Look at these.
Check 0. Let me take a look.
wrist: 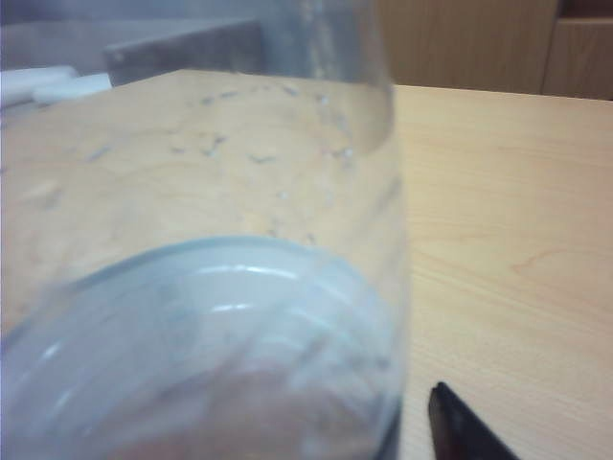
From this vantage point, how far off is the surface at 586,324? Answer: 247 mm
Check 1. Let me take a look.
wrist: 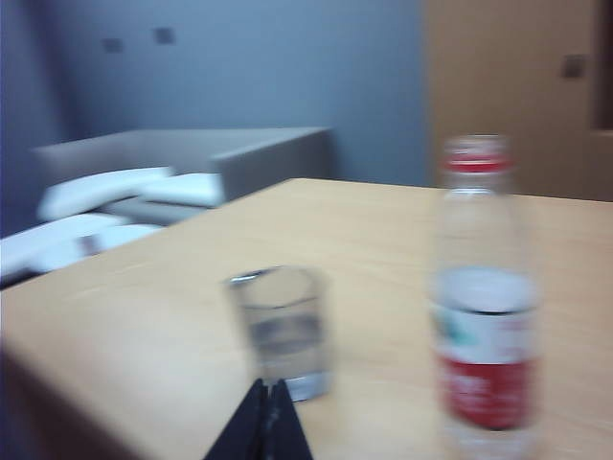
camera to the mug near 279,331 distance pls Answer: 358 mm
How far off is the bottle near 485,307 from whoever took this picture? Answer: 262 mm
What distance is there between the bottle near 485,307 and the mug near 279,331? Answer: 166 mm
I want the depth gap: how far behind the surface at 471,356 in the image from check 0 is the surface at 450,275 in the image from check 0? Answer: 61 mm
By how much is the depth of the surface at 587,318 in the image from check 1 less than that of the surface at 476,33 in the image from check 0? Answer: 675 mm
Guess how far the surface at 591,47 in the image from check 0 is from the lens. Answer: 1050 mm
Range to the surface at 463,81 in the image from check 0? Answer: 1226 mm
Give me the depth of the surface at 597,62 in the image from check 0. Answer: 1056 mm
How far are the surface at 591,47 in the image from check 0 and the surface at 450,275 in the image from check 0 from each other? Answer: 1063 mm
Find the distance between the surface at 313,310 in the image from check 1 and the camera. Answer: 377 mm
